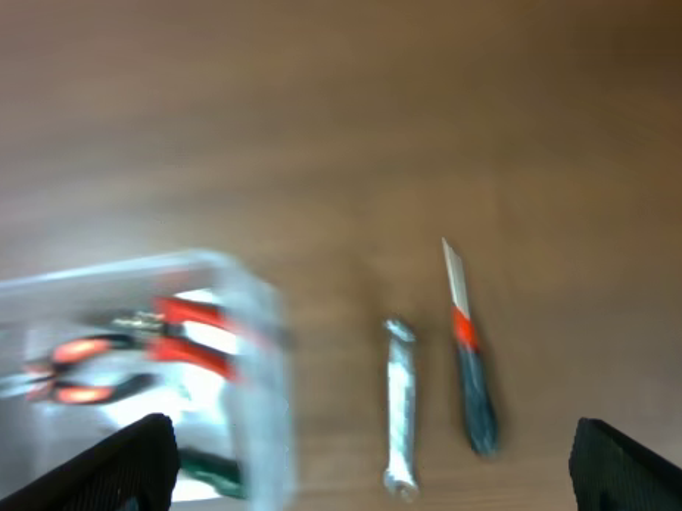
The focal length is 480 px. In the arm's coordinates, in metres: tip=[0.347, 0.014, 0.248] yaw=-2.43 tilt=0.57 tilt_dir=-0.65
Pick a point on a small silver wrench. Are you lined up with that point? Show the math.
Small silver wrench: pixel (401, 368)
Spot straight below the gripper: (420, 356)
Offset right in the picture: about -0.013 m
Offset up in the picture: about -0.010 m
Picture right, in the arm's axes = (cos(yaw), sin(yaw)) = (cos(-2.43), sin(-2.43)) = (-0.757, -0.653)
Picture up, in the arm's axes = (-sin(yaw), cos(yaw)) = (0.653, -0.757)
Move = offset right * picture right + offset up * picture up = -0.013 * (-0.757, -0.653) + (-0.010) * (0.653, -0.757) = (0.003, 0.016) m
New position = tip + move = (0.347, 0.014) + (0.003, 0.016) = (0.350, 0.030) m
Distance to move = sqrt(0.003^2 + 0.016^2) = 0.016 m
Lined up (within 0.02 m)? 0.016 < 0.02, so yes
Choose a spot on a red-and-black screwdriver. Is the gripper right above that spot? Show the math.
Red-and-black screwdriver: pixel (476, 399)
Spot straight below the gripper: (420, 356)
Offset right in the picture: about 0.040 m
Offset up in the picture: about -0.030 m
Picture right, in the arm's axes = (cos(yaw), sin(yaw)) = (cos(-2.43), sin(-2.43)) = (-0.757, -0.653)
Picture up, in the arm's axes = (-sin(yaw), cos(yaw)) = (0.653, -0.757)
Move = offset right * picture right + offset up * picture up = 0.040 * (-0.757, -0.653) + (-0.030) * (0.653, -0.757) = (-0.050, -0.003) m
New position = tip + move = (0.347, 0.014) + (-0.050, -0.003) = (0.297, 0.011) m
Distance to move = sqrt((-0.050)^2 + (-0.003)^2) = 0.050 m
Lined up (within 0.02 m)? 0.050 >= 0.02, so no
